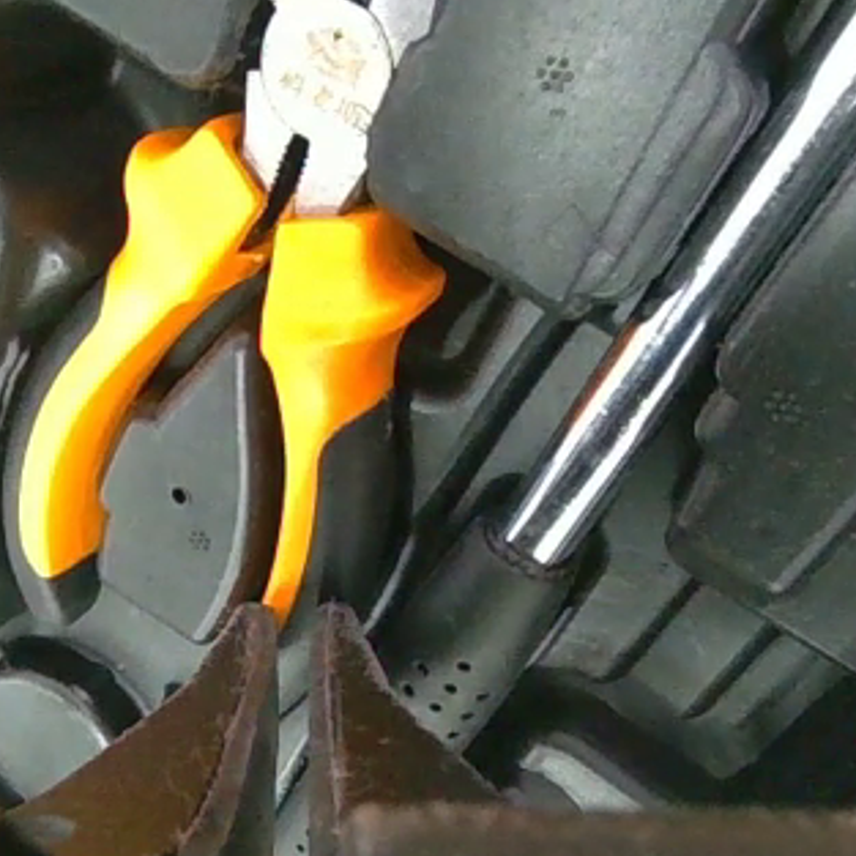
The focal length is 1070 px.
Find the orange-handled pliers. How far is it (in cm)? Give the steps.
Location: (231, 198)
Opposite edges: (129, 162), (441, 278)
Span in pixels = √((441 − 129)² + (278 − 162)²) = 333 px
Physical span ≈ 3.7 cm
Depth = focal length × physical span / span in pixels = 1070 × 3.7 / 333 = 11.9 cm
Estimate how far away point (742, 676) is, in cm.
13.7
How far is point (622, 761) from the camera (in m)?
0.14
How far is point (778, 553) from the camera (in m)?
0.11
